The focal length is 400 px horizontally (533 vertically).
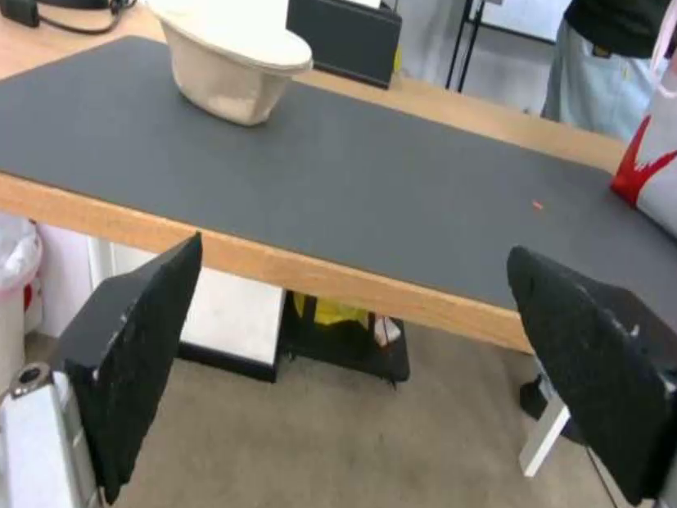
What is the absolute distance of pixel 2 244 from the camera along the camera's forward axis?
87.4cm

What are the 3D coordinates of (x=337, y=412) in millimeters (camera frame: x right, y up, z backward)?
(-5, -360, -1203)

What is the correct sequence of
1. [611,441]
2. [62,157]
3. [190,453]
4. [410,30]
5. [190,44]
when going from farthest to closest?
1. [410,30]
2. [190,453]
3. [190,44]
4. [62,157]
5. [611,441]

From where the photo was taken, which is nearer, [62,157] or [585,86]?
[62,157]

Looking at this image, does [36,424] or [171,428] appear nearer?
[36,424]

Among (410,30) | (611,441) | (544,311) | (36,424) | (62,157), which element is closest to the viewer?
(36,424)

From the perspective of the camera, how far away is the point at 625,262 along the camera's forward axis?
0.402 m

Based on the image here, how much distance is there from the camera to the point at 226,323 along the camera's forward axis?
118.7cm

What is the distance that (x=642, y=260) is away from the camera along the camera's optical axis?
1.357ft

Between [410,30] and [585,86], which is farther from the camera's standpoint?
[410,30]

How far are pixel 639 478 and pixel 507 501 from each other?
122.4cm

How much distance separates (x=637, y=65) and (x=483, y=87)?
189.5 centimetres

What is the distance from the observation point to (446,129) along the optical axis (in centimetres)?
60.5

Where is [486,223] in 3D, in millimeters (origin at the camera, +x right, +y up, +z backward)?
(145, 22, -399)

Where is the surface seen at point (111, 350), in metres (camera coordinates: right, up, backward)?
(-0.047, -0.015, -0.080)

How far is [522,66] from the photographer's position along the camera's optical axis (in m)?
2.860

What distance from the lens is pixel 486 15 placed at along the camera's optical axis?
2663mm

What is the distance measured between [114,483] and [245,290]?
3.570 feet

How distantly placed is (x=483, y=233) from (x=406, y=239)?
0.290 ft

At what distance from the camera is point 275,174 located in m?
0.366

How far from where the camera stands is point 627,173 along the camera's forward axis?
0.541 meters

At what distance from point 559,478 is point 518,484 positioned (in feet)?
0.523

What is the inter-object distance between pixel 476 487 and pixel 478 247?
3.147ft
